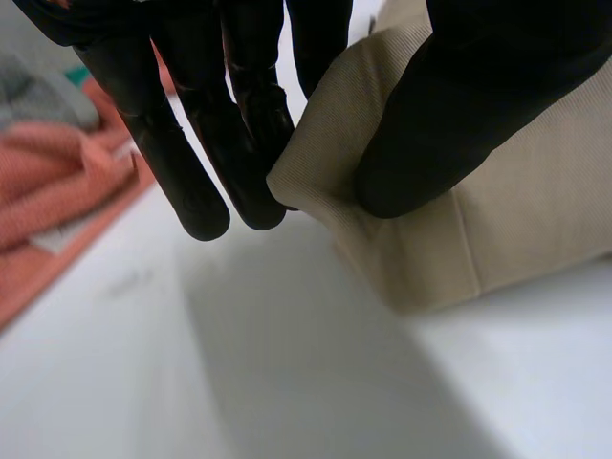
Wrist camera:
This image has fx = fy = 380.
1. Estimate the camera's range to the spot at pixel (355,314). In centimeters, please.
15.1
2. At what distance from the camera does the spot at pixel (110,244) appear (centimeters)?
23.4
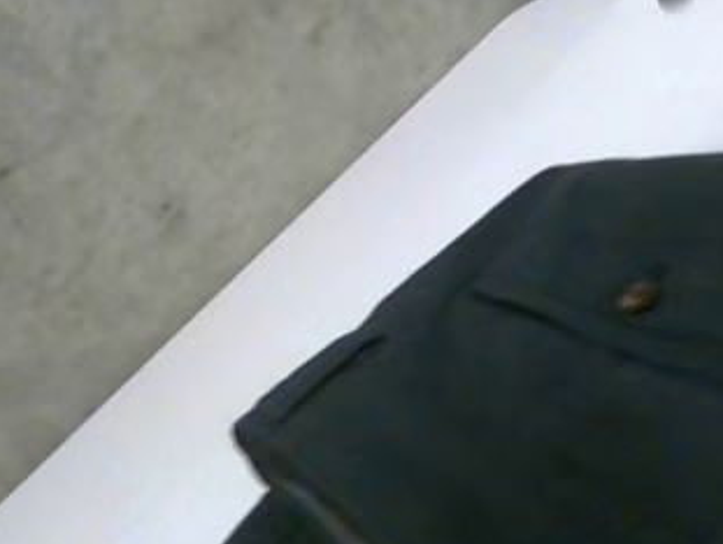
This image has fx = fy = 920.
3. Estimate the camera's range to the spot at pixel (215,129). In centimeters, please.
72.4
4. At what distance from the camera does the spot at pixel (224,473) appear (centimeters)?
48.1
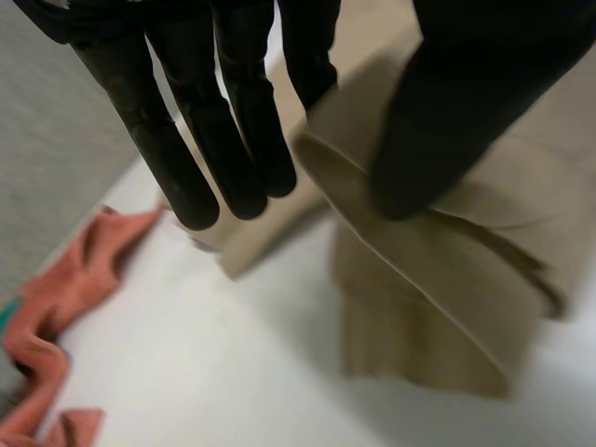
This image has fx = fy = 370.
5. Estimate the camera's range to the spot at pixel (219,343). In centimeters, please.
24.7
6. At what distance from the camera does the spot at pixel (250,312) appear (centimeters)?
24.9
